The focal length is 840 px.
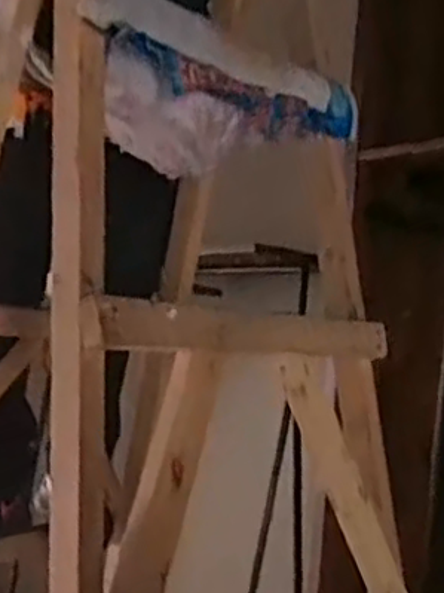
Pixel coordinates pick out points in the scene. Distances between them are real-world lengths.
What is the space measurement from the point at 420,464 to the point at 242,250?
708 millimetres

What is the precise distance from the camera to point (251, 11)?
143.3cm

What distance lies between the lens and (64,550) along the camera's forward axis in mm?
822

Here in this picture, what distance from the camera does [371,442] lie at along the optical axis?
1193 millimetres

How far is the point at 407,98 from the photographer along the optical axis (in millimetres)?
2348

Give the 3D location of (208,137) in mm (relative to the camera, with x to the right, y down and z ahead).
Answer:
(-13, -199, 1162)

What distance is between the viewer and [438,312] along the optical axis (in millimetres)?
2039

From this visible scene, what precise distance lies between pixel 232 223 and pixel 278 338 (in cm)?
91.1

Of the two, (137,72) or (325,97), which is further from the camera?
(325,97)

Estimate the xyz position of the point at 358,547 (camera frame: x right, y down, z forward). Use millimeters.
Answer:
(184, 339, 1095)

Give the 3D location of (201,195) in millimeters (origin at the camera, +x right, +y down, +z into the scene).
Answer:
(-29, -156, 1426)

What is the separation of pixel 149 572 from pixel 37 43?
688 millimetres

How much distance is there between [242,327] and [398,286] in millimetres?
998

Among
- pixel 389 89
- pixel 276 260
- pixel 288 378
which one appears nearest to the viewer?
pixel 288 378

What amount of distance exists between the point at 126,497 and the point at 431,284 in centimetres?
134.7

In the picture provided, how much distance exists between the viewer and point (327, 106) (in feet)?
3.99

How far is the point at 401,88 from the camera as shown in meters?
2.35

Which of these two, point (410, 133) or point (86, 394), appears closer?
point (86, 394)

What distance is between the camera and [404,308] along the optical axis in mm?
2113

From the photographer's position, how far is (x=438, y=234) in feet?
6.51

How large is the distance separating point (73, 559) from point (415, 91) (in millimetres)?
1843

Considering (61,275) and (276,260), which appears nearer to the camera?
(61,275)

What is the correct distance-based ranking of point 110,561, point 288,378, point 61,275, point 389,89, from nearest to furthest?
point 110,561
point 61,275
point 288,378
point 389,89
